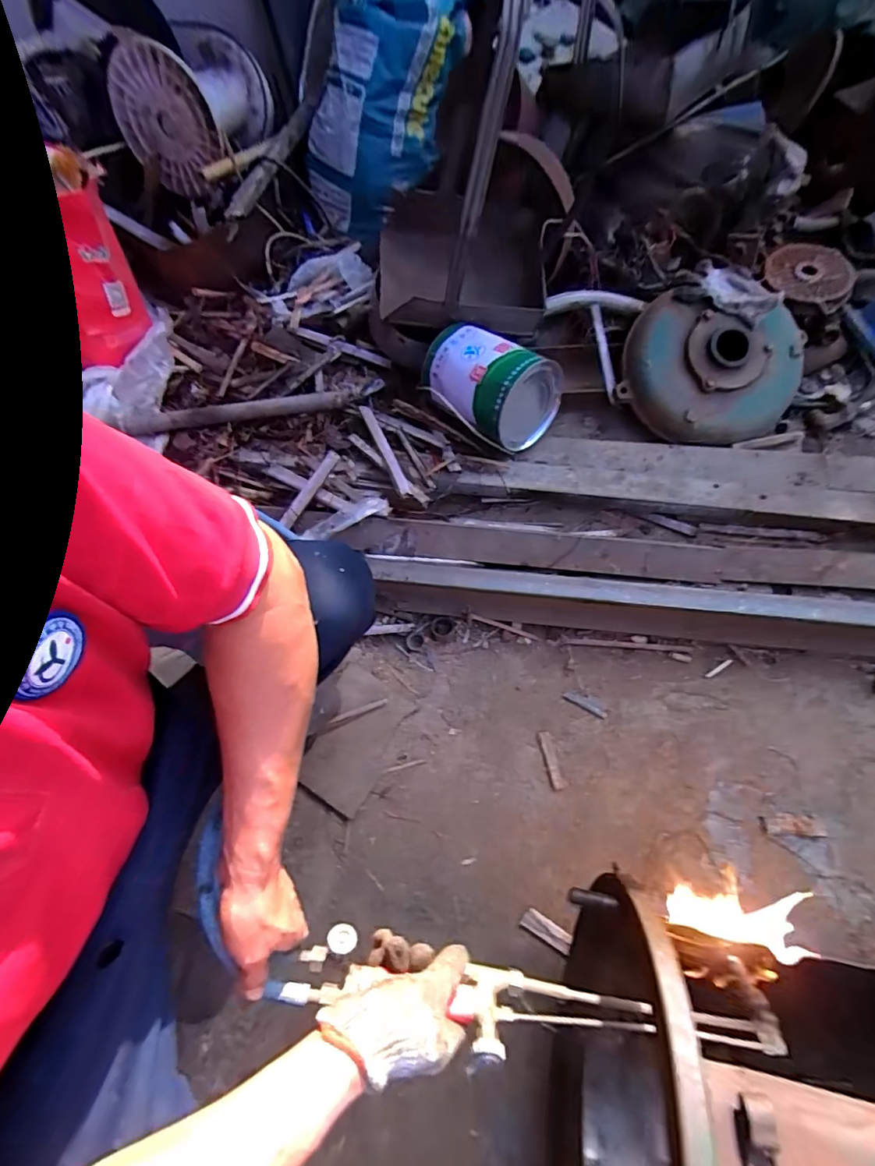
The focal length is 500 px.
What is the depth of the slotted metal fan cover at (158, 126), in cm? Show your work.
Edge pixels: (121, 32), (203, 197)
Real size ≈ 37.5 cm
Size in the image = √((203 - 121)² + (197 - 32)²) = 184 px
Distance from the camera = focal length · real size / size in the image = 500 · 37.5 / 184 = 101.9 cm
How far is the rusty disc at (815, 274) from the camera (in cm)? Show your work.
Edge pixels: (763, 266), (855, 279)
Real size ≈ 18.5 cm
Size in the image = √((855 - 763)² + (279 - 266)²) = 93 px
Distance from the camera = focal length · real size / size in the image = 500 · 18.5 / 93 = 99.5 cm
